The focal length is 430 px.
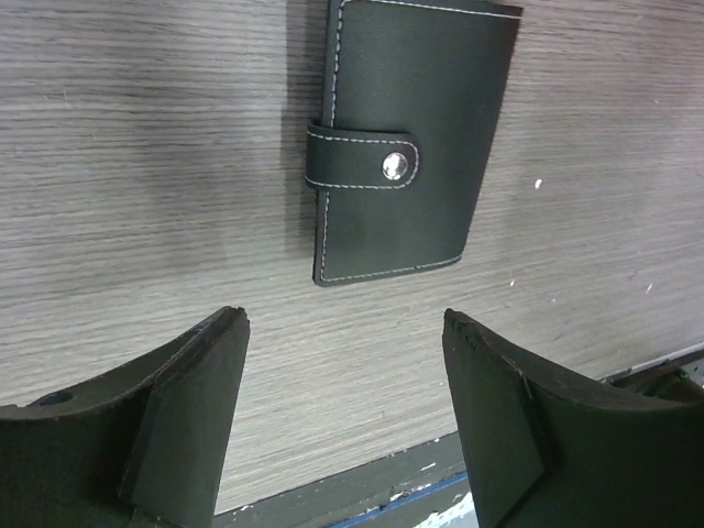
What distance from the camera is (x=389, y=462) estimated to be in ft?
0.975

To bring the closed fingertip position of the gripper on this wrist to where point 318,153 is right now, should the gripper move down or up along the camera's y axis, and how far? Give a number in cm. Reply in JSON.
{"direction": "up", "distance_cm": 5.6}

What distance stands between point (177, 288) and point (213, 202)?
0.123 ft

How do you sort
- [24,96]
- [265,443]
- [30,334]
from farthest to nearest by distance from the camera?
[265,443]
[30,334]
[24,96]

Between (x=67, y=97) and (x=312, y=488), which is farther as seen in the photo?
(x=312, y=488)

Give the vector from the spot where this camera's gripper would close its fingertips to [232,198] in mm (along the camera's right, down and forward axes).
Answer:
(-41, -43, 8)

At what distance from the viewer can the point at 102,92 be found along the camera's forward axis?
0.410 ft

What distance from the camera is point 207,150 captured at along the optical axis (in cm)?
14.5

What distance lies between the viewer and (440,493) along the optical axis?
34.9 centimetres

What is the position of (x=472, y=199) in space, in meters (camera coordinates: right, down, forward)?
(0.051, -0.029, 0.185)

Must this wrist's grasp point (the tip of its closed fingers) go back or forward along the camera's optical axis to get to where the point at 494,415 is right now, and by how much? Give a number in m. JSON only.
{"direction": "back", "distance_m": 0.051}

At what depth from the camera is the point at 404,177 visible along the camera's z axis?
0.159 metres

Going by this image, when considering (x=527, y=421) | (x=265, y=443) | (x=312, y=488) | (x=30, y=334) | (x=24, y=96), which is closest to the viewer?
(x=527, y=421)

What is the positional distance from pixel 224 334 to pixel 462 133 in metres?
0.112

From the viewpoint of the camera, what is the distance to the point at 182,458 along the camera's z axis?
92 millimetres

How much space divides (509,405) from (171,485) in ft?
0.233

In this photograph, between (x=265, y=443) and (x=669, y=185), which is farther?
(x=669, y=185)

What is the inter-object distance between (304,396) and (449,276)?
0.099 m

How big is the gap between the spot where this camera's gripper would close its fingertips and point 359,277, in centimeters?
3.4

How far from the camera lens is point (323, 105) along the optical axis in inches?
5.43

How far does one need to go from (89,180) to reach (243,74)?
0.059 m

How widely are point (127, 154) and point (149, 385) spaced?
8.6cm

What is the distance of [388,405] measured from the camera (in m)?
0.263

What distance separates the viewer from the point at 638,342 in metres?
0.377

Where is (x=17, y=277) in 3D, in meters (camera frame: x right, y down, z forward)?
(-0.110, 0.004, 0.140)

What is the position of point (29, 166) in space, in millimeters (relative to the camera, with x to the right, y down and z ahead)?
(-96, -29, 126)

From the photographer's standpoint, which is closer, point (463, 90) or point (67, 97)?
point (67, 97)
